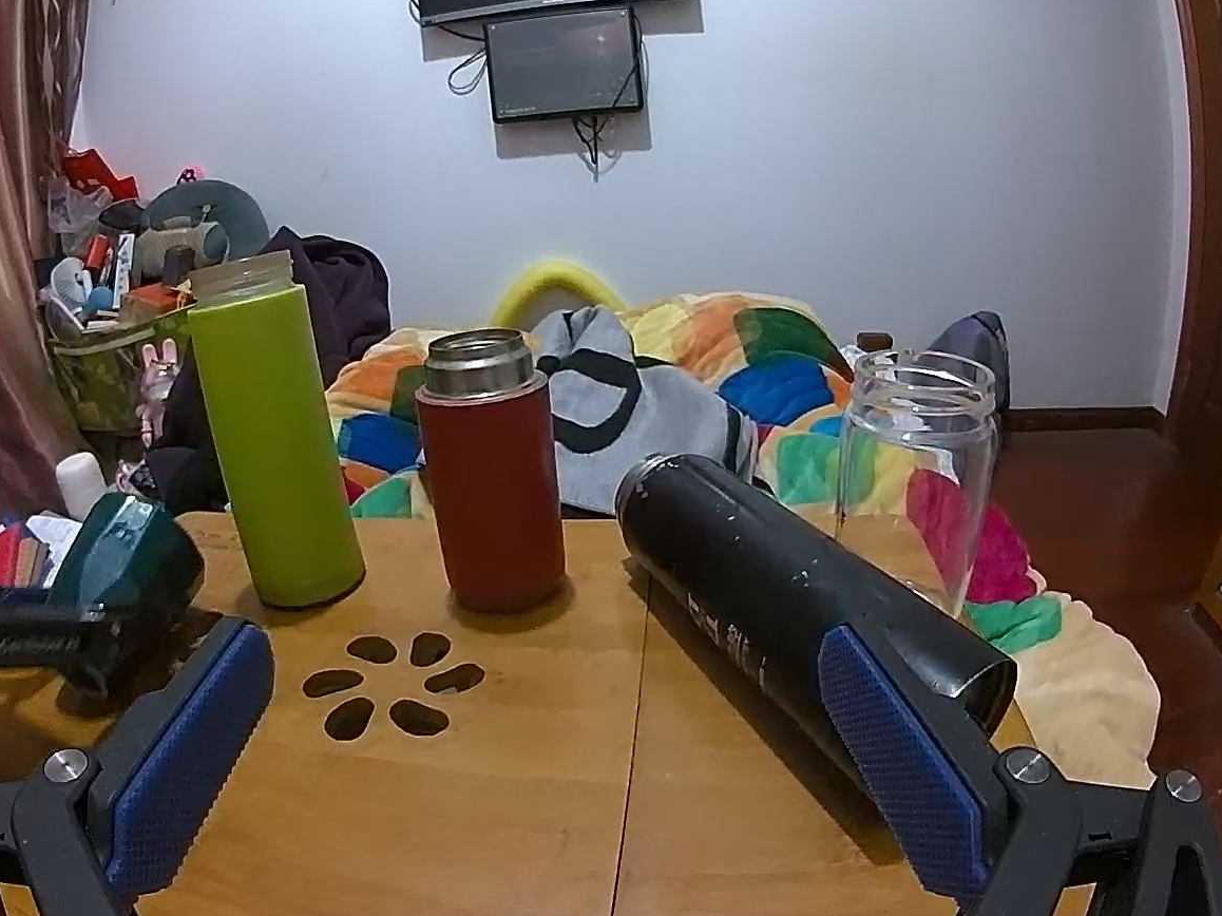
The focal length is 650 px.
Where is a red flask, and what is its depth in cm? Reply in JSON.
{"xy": [488, 432], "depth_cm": 28.0}
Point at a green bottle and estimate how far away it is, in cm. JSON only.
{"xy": [252, 341], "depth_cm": 28.3}
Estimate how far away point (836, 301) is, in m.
1.72
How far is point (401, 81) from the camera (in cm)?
165.2
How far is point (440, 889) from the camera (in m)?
0.17
